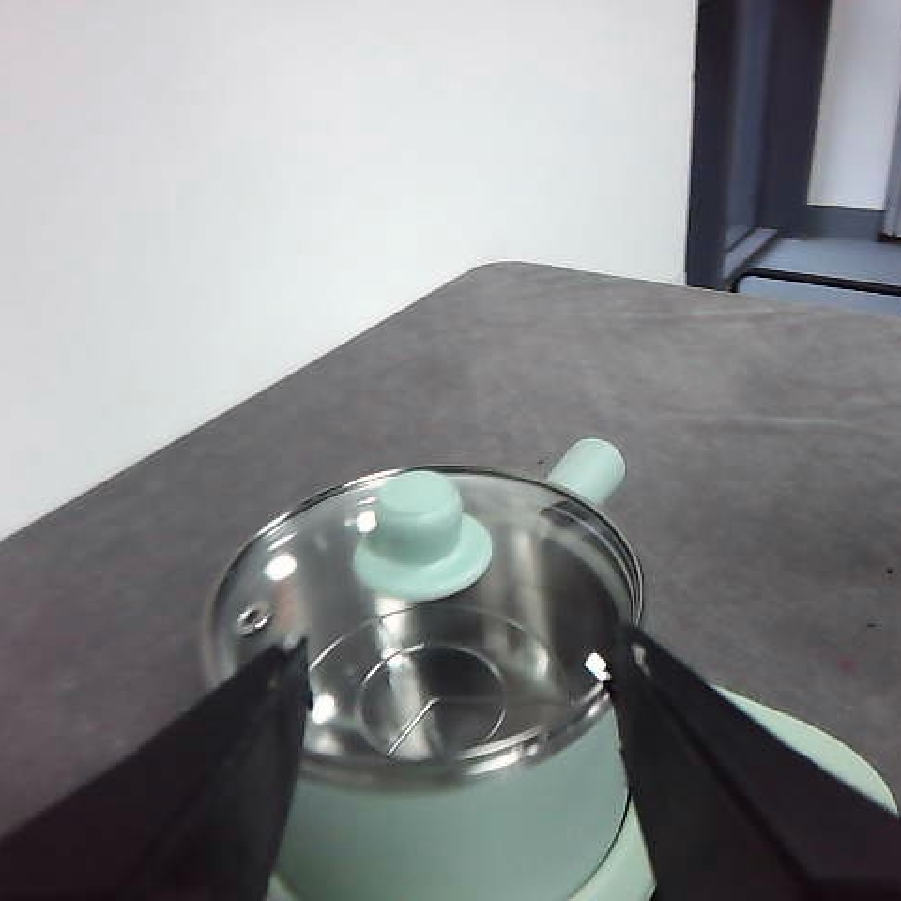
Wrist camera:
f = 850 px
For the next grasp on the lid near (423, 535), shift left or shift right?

left

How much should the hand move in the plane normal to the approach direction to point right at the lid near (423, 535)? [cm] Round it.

1 to the left and 6 down

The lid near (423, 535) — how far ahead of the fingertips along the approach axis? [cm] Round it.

15

